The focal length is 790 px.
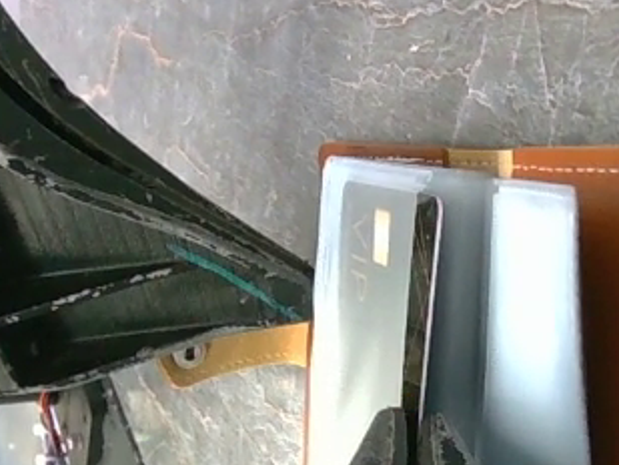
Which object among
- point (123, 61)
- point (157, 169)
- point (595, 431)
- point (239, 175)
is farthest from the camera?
point (123, 61)

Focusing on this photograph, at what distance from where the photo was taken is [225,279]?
206 mm

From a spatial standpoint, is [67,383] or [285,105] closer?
[67,383]

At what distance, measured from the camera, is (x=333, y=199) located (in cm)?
17.1

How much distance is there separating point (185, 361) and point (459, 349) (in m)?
0.10

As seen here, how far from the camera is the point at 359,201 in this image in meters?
0.16

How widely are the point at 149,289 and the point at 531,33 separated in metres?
0.11

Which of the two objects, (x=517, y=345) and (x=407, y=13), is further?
(x=407, y=13)

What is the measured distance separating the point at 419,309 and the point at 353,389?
0.03 metres

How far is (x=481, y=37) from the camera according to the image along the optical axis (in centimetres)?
16.3

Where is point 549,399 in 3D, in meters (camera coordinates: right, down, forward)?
(0.035, 0.024, 0.110)

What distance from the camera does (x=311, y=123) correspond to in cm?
23.0

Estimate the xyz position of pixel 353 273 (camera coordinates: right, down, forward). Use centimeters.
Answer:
(0.9, 0.9, 16.5)

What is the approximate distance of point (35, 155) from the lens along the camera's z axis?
0.18 metres

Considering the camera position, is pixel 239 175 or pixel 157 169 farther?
pixel 239 175

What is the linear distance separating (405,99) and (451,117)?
1.9 cm

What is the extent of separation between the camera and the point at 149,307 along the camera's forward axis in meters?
0.21

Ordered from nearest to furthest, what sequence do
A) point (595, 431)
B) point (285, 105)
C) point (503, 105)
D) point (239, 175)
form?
point (595, 431) < point (503, 105) < point (285, 105) < point (239, 175)

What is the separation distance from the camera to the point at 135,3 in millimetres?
378

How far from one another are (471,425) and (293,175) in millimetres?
122

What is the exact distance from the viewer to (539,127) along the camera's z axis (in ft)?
0.48

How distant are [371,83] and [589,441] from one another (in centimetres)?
11.8

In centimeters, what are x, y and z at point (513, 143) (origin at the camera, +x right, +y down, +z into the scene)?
(4.0, -1.8, 15.4)
